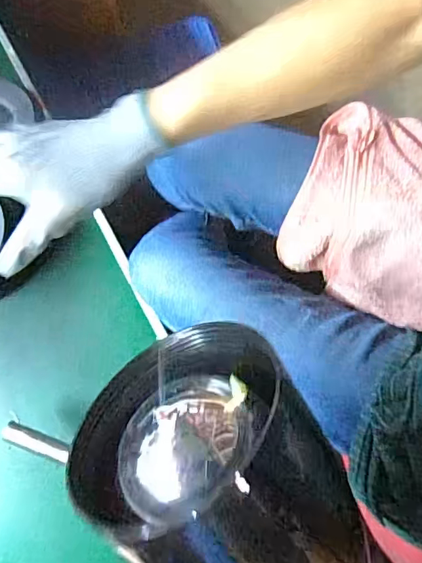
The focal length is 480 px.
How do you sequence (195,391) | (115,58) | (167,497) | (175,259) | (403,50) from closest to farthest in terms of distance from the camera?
(167,497) → (195,391) → (403,50) → (175,259) → (115,58)

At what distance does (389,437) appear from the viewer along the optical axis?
45.6 cm

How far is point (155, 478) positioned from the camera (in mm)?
277

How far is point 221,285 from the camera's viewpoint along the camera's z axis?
0.483 meters

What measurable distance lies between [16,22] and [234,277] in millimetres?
1014

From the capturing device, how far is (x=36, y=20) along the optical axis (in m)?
1.118

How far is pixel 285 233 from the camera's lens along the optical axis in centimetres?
49.3

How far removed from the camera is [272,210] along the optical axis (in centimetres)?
52.3

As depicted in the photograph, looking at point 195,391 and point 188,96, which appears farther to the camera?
point 188,96

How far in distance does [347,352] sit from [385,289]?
3.03 inches

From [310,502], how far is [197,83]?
291mm

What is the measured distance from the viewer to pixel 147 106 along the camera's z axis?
34.4cm

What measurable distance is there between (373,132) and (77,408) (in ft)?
1.330

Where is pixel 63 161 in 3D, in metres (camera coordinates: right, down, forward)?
(-0.108, -0.088, 0.336)

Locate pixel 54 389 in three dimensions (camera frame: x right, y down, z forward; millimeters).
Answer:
(-167, 112, 510)

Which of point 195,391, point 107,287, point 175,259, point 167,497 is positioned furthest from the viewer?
point 107,287

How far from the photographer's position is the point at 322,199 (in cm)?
47.3

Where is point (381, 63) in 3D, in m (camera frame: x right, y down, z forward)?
(0.118, -0.153, 0.337)

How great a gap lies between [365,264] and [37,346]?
354mm

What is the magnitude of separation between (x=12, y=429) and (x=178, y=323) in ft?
0.592

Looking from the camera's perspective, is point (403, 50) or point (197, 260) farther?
point (197, 260)

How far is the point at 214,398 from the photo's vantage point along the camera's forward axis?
0.293m
